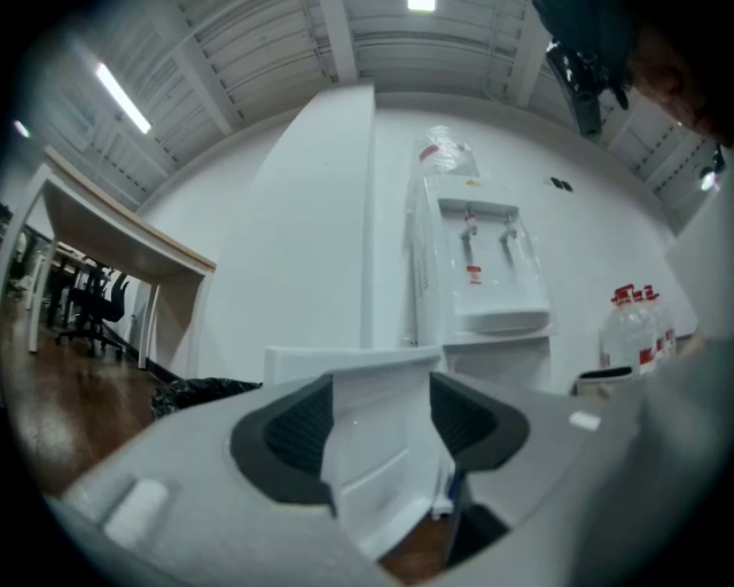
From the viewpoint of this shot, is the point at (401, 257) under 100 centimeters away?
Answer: yes
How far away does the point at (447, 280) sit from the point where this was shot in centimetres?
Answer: 32.9
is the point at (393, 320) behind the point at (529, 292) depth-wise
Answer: yes
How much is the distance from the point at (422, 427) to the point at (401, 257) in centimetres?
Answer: 55.6
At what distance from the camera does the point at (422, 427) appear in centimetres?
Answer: 24.9
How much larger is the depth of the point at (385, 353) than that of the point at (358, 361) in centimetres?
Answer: 2.5
